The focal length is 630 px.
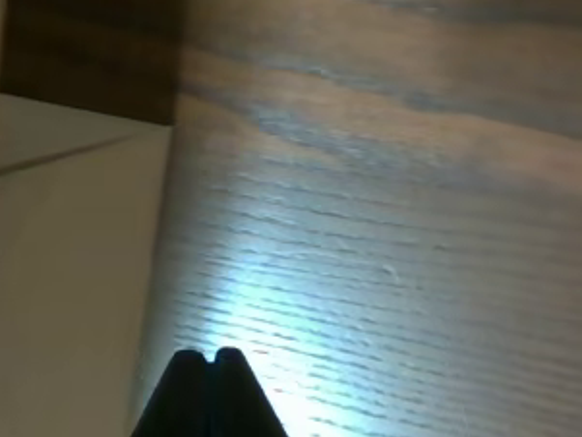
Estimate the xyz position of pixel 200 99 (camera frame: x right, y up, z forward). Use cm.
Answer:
(-2.9, 3.7, 19.4)

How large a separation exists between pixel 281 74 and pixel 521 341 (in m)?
0.105

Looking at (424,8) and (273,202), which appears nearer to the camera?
(424,8)

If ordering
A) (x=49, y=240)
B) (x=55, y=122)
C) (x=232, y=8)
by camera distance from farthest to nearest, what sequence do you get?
1. (x=232, y=8)
2. (x=55, y=122)
3. (x=49, y=240)

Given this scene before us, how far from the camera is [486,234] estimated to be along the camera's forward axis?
0.190 meters

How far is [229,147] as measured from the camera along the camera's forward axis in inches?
7.72

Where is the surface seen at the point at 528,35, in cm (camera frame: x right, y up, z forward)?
(6.3, 5.0, 17.6)

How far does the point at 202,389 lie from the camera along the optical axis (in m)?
0.080

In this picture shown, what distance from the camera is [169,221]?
0.205 meters

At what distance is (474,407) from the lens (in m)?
0.203

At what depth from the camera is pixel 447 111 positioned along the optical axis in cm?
18.4

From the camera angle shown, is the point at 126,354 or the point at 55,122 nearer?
the point at 55,122

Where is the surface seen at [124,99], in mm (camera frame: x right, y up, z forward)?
(-54, 39, 198)

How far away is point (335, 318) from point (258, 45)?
8.8 centimetres

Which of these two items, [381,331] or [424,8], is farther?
[381,331]

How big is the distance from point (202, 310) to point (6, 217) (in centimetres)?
10.6

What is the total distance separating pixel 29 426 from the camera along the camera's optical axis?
0.144 meters

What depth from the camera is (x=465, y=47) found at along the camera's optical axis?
0.179 metres

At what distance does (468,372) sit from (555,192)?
0.059 metres

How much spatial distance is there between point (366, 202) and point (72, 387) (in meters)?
0.099

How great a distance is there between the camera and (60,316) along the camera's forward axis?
14.7cm

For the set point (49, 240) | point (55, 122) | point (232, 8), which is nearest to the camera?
point (49, 240)

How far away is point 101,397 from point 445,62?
14.2 cm
